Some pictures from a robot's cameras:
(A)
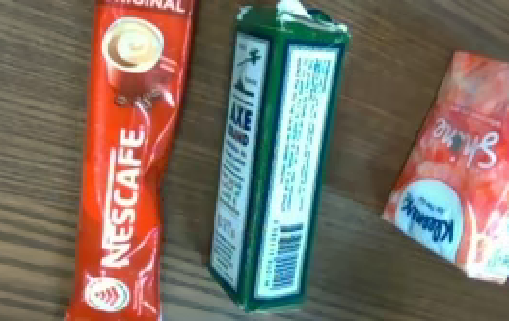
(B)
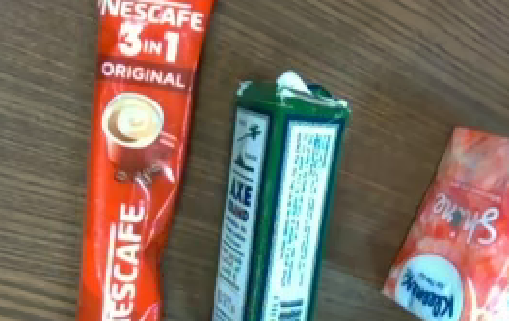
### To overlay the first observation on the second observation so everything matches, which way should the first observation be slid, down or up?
down

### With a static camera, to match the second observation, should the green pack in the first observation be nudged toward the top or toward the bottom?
toward the bottom

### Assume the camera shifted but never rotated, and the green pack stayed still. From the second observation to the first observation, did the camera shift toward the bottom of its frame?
yes

